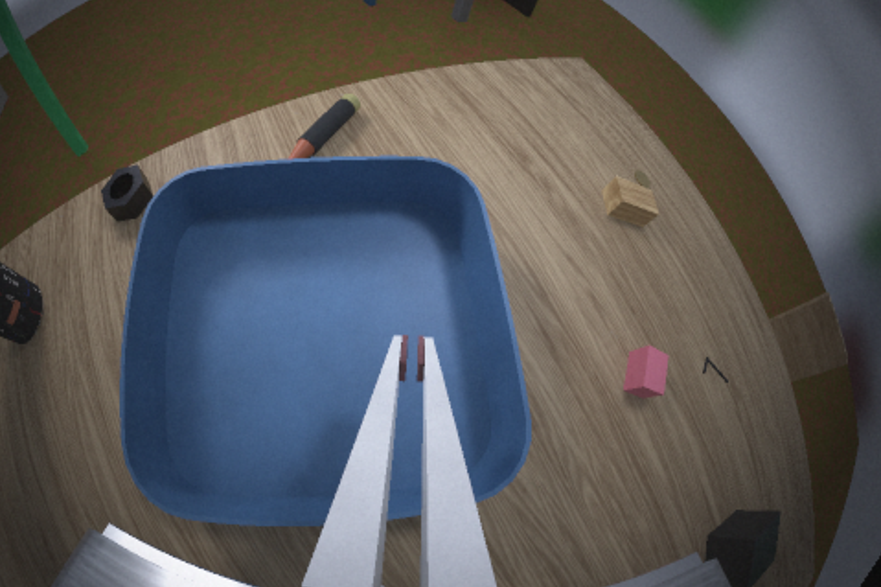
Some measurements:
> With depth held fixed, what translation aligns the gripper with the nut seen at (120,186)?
Correction is 240 mm to the left and 70 mm up.
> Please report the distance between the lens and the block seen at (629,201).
I'd say 265 mm.
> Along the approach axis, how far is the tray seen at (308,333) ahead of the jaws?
Roughly 52 mm ahead of the tips.
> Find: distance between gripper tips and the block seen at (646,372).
189 mm in a straight line.
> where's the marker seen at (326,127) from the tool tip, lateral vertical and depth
Head 71 mm to the left, 97 mm up and 147 mm forward.
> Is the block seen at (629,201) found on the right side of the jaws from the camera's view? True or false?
true
